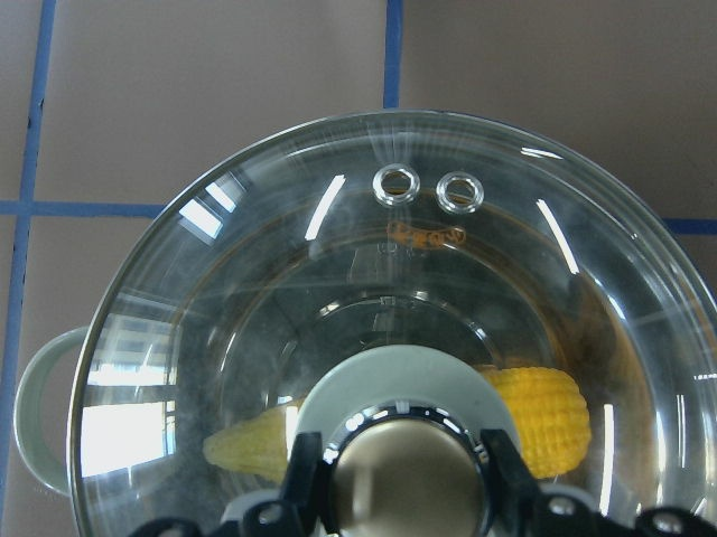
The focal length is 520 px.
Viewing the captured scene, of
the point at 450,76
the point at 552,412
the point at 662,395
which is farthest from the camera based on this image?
the point at 450,76

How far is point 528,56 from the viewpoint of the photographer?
13.60 inches

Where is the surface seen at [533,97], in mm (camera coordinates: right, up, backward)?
(111, 111, -342)

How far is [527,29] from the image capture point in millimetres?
348

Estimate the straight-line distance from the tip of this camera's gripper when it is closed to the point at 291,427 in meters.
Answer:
0.080

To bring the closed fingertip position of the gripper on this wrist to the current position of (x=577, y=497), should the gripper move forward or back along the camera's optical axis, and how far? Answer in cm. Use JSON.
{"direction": "back", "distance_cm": 4.5}

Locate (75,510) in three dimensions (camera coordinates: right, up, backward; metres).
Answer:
(-0.106, -0.090, -0.189)

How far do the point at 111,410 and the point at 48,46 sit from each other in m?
0.292

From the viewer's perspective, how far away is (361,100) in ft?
1.139

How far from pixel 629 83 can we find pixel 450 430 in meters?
0.303

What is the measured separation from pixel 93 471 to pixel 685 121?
0.382 metres

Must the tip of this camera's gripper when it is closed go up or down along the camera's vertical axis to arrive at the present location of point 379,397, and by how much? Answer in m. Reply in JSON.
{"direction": "up", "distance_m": 0.021}

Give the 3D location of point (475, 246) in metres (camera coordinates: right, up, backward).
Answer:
(0.048, 0.008, -0.227)

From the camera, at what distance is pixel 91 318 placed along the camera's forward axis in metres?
0.339

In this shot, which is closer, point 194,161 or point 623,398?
point 623,398

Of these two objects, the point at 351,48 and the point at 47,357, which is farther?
the point at 351,48

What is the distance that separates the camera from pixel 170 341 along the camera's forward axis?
0.216 meters

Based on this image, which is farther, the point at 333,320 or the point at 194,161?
the point at 194,161

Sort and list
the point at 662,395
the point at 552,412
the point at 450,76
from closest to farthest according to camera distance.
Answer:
the point at 662,395, the point at 552,412, the point at 450,76

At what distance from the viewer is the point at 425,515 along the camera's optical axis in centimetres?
12.9

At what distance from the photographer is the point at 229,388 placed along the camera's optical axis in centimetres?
22.9

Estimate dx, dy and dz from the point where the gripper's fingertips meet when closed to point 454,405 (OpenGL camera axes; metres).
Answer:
(0.016, 0.018, 0.006)

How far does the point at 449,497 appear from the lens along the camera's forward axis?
5.09 inches

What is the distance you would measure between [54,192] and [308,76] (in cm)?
19.0

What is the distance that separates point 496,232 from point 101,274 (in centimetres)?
26.2

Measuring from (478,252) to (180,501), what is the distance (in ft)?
0.540

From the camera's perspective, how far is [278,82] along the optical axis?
0.351 m
